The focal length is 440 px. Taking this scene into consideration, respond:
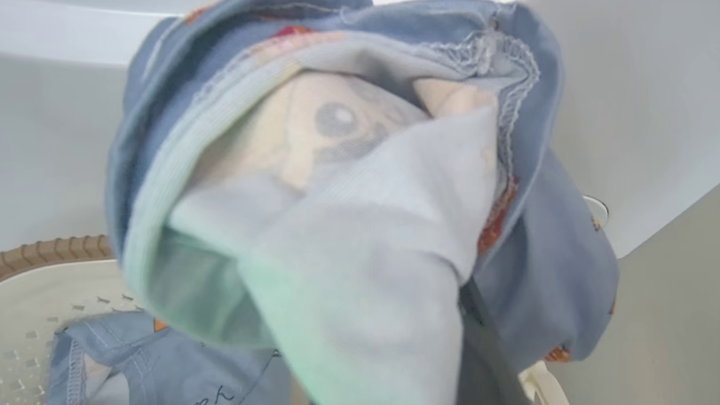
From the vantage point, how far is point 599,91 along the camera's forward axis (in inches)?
6.61

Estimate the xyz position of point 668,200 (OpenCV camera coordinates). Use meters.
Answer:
(0.199, 0.000, 0.254)

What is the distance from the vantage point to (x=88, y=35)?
16.8 cm

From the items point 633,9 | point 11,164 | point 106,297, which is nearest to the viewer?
point 633,9

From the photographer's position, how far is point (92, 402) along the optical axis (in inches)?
11.04

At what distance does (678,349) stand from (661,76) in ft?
0.916

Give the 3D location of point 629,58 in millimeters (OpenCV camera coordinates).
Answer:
(103, -55, 151)

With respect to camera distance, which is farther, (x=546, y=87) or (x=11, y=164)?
(x=11, y=164)

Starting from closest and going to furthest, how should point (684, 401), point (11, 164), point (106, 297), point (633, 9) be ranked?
point (633, 9)
point (11, 164)
point (106, 297)
point (684, 401)

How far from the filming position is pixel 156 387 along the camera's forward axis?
279mm

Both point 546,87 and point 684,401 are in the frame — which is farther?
point 684,401

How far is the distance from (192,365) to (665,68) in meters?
0.293

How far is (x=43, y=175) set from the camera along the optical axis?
0.749 feet

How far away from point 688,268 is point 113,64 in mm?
448

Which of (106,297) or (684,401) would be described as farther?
(684,401)

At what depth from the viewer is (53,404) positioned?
0.278m

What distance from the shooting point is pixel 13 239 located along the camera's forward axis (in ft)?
0.959

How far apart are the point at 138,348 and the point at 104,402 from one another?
0.036m

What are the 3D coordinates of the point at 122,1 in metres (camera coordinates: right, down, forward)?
(-0.081, -0.069, 0.160)

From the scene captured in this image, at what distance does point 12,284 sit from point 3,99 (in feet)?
0.313

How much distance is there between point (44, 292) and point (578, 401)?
1.130 feet

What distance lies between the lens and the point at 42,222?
273mm

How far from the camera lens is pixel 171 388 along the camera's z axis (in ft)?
0.907
